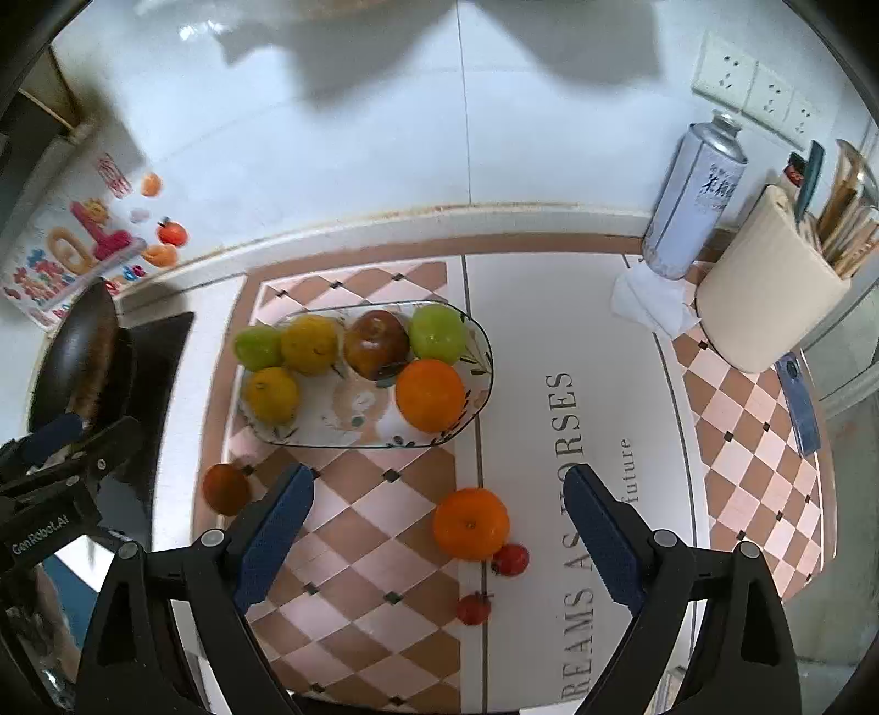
Operator: Tell me if the small red fruit at (511, 559) is up or down from the green apple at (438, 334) in this photo.
(a) up
(b) down
Robot: b
Operator: If the gripper fingers can only open to 10 cm, is the orange at (428, 390) too wide to fit between them?
(a) No
(b) Yes
Robot: a
